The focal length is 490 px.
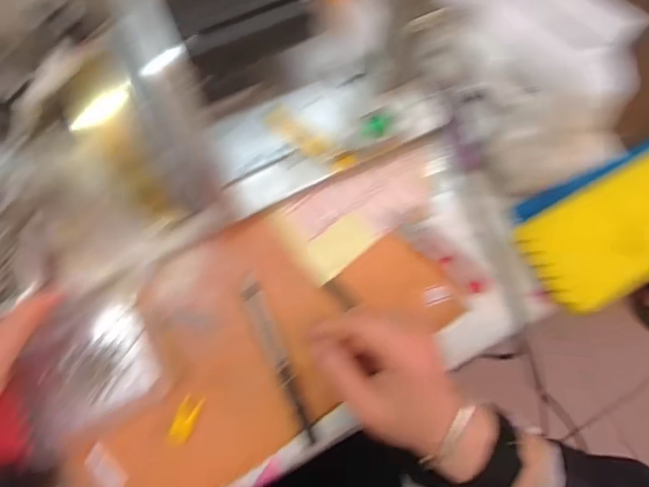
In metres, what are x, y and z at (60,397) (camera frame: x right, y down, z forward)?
(-0.200, 0.113, 0.391)

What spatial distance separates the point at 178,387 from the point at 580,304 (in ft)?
1.057

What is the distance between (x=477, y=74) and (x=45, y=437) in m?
0.467

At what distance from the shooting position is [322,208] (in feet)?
1.420

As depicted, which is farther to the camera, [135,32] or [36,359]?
[36,359]

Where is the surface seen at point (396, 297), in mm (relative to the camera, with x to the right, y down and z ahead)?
(56, 39, 396)

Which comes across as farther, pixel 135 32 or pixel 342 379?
pixel 342 379

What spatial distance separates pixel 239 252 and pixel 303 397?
124mm

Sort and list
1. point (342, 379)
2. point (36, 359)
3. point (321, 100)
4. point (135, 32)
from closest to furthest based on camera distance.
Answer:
point (135, 32) < point (342, 379) < point (36, 359) < point (321, 100)

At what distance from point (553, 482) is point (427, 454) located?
82 millimetres

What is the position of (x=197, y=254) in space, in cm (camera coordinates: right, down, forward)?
(-10.3, 0.7, 40.4)

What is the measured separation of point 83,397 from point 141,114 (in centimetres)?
25.7

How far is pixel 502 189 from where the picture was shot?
0.429 metres

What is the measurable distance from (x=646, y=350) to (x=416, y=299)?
934 mm

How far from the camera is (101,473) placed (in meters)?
0.389

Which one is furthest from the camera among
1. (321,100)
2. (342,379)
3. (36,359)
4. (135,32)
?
(321,100)

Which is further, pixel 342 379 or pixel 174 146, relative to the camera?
pixel 342 379

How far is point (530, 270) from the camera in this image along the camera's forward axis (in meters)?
0.417

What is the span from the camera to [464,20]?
46.2cm

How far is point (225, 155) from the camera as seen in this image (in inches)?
16.60

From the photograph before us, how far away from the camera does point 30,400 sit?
1.256 feet

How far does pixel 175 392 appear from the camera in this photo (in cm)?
39.3

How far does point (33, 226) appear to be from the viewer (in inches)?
15.11
